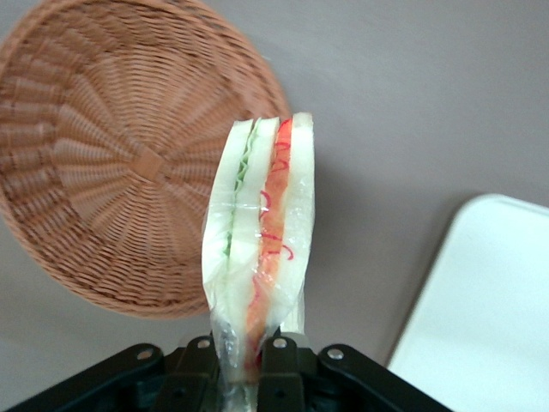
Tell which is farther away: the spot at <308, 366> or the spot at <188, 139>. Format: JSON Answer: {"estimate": "spot at <188, 139>"}
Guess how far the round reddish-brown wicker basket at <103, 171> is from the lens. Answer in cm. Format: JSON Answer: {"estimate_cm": 33.8}
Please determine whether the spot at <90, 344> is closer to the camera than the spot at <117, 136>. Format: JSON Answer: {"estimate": false}
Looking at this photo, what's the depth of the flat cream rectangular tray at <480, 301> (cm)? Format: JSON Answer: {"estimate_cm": 34.2}
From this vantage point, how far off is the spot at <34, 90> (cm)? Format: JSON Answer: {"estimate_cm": 30.3}
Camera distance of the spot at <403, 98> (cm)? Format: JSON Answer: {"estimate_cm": 30.2}
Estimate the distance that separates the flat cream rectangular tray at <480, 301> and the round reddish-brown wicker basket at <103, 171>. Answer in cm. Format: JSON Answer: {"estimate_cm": 41.1}
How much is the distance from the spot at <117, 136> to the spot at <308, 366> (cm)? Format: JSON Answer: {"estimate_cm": 30.0}
